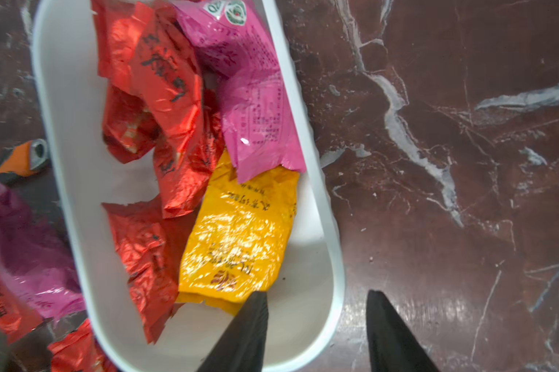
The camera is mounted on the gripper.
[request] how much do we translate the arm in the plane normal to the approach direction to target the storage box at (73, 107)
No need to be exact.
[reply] Jog 0.17 meters to the left and 0.05 meters up.
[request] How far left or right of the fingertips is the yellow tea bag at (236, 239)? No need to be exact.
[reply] Estimate: 0.05 meters to the left.
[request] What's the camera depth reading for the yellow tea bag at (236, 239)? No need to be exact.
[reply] It's roughly 0.16 meters from the lens.
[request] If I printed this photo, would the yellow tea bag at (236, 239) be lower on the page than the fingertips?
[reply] No.
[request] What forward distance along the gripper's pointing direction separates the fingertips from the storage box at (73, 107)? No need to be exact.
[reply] That'd be 0.10 meters.
